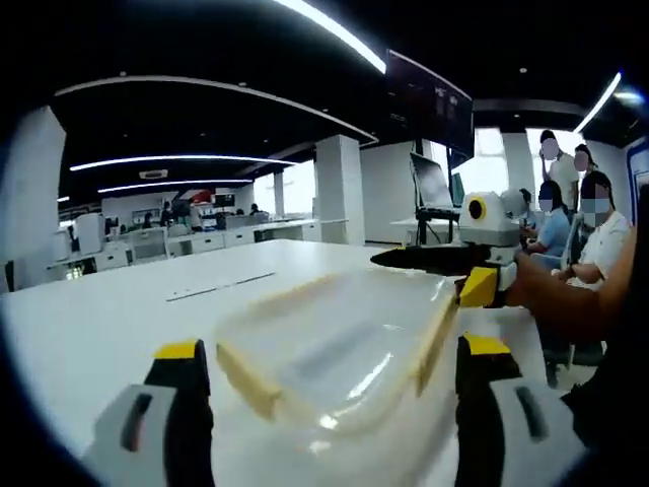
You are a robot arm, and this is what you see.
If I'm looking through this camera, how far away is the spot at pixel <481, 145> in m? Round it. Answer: 3.3
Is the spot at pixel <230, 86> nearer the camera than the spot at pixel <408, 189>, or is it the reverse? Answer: spot at pixel <230, 86>
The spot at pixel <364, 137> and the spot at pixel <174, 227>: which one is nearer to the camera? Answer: spot at pixel <174, 227>
